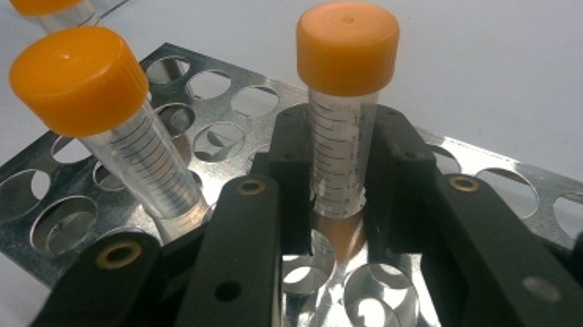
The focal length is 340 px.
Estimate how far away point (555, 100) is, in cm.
23.2
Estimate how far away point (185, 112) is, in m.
0.133
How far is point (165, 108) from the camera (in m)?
0.135
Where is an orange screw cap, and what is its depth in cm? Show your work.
Location: (346, 30)
Opposite edges: (297, 48), (395, 48)
Span in the image = 395 - 297 = 98 px
Real span ≈ 1.8 cm
Distance = focal length · real span / span in the image = 340 · 1.8 / 98 = 6.2 cm
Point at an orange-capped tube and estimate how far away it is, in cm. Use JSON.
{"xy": [79, 79], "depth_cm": 6.0}
